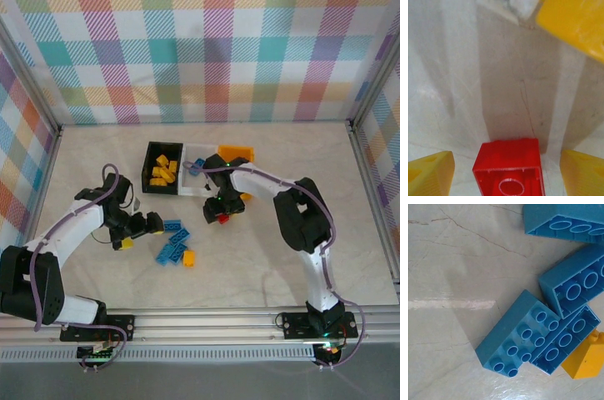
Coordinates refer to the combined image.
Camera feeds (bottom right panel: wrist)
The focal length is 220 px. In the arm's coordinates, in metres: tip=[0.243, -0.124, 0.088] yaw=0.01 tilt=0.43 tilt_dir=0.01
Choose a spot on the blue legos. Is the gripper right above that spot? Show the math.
Blue legos: at (519, 341)
Spot straight below the gripper: (455, 306)
Offset right in the image: about 0.041 m
Offset up in the image: about -0.030 m
Image right, in the arm's axes = (cos(yaw), sin(yaw)) = (cos(0.01), sin(0.01)) = (1.000, 0.010)
Image up, in the arm's axes = (-sin(yaw), cos(yaw)) = (-0.010, 1.000)
Move = offset right * image right + offset up * image up = 0.041 * (1.000, 0.010) + (-0.030) * (-0.010, 1.000) = (0.041, -0.030) m
Target = tip + move = (0.243, -0.124) + (0.041, -0.030) = (0.284, -0.154) m
Length of the move = sqrt(0.041^2 + (-0.030)^2) = 0.051 m
Lined up (within 0.02 m)? 0.051 >= 0.02, so no
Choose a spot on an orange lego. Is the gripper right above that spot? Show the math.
Orange lego: at (587, 354)
Spot straight below the gripper: (455, 306)
Offset right in the image: about 0.099 m
Offset up in the image: about -0.054 m
Image right, in the arm's axes = (cos(yaw), sin(yaw)) = (cos(0.01), sin(0.01)) = (1.000, 0.010)
Image up, in the arm's axes = (-sin(yaw), cos(yaw)) = (-0.010, 1.000)
Move = offset right * image right + offset up * image up = 0.099 * (1.000, 0.010) + (-0.054) * (-0.010, 1.000) = (0.100, -0.053) m
Target = tip + move = (0.243, -0.124) + (0.100, -0.053) = (0.343, -0.177) m
Length of the move = sqrt(0.100^2 + (-0.053)^2) = 0.113 m
Lined up (within 0.02 m)? 0.113 >= 0.02, so no
